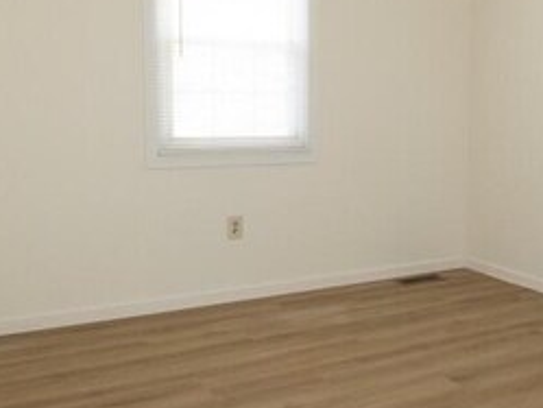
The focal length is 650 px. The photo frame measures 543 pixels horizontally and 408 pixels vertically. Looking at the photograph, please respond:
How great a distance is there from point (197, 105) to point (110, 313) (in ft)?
3.92

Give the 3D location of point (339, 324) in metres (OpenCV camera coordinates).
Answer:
(0.37, 0.62, 3.47)

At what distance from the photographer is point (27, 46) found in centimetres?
337

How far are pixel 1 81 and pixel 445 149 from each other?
274 centimetres

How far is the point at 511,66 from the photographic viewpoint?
4.04 metres

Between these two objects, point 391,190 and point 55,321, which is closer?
point 55,321

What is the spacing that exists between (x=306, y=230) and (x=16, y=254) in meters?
1.57

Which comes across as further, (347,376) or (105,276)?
(105,276)

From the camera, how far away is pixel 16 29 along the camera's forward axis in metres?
3.33

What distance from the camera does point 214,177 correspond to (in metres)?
3.82

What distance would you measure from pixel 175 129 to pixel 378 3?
5.03 ft

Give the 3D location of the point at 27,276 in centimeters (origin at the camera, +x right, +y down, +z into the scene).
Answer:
(-117, 34, 350)

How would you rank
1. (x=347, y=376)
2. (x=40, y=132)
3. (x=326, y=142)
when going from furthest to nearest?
(x=326, y=142), (x=40, y=132), (x=347, y=376)

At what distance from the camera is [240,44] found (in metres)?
3.79

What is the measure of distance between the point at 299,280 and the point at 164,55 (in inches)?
60.8

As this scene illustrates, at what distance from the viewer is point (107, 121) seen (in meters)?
3.55

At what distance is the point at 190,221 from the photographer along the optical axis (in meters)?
3.79

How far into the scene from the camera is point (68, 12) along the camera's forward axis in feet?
11.2

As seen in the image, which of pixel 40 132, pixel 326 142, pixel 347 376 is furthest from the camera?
pixel 326 142

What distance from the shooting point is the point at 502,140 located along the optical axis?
4175mm

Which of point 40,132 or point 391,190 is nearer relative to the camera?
point 40,132

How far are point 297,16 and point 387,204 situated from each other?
1351mm

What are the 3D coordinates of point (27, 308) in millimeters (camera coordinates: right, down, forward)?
(-1172, 501, 3520)
